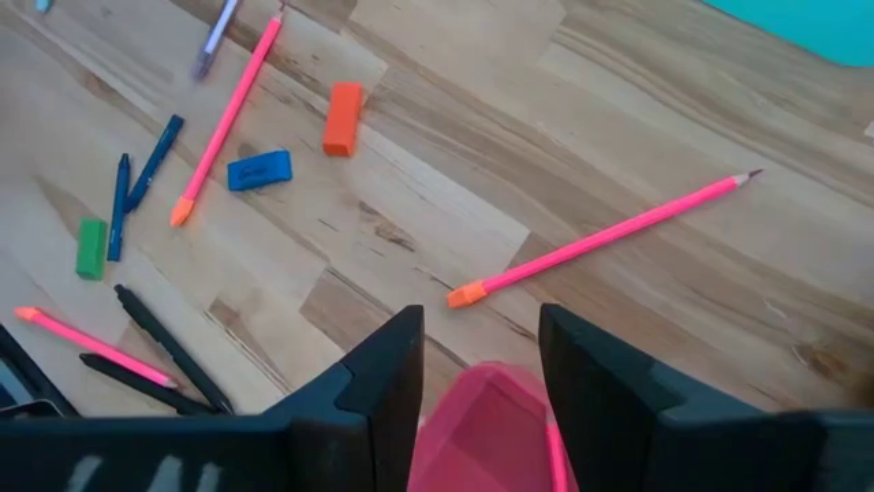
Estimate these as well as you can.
- The gripper must shift which way to line up with the red-orange eraser @ (342, 123), left or right?
- left
- Along the gripper's axis, how far is the pink pencil @ (478, 289) ahead of the jaws in cm?
- roughly 14.4 centimeters
- How far is the red-orange eraser @ (342, 123) from me, looking through this camera in cm?
- roughly 30.3 centimeters
- In the end effector frame, what up/down move lines me up with the red-orange eraser @ (342, 123) in cm?
- 2.8 centimeters up
